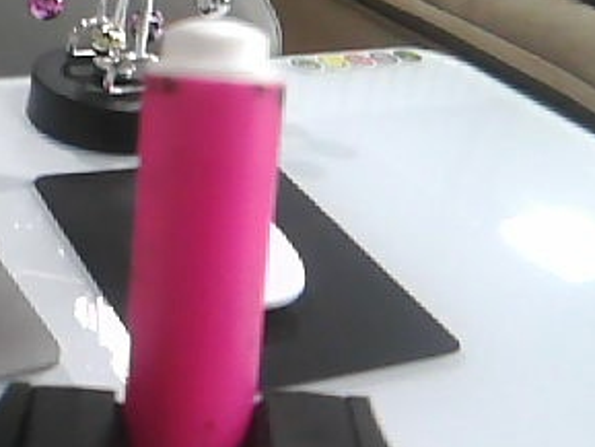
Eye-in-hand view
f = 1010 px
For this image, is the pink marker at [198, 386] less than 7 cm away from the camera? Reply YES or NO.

NO

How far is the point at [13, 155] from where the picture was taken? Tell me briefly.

59.8 cm.

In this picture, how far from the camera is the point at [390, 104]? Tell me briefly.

Roughly 79.5 cm.

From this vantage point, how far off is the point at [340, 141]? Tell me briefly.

Roughly 71.6 cm from the viewpoint.

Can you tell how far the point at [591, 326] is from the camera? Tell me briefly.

Roughly 57.2 cm.

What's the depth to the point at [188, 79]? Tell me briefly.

9.5 cm, roughly.

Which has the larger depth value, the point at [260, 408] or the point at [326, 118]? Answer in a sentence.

That's the point at [326, 118].

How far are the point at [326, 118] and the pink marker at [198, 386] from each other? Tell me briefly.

Looks like 65.1 cm.

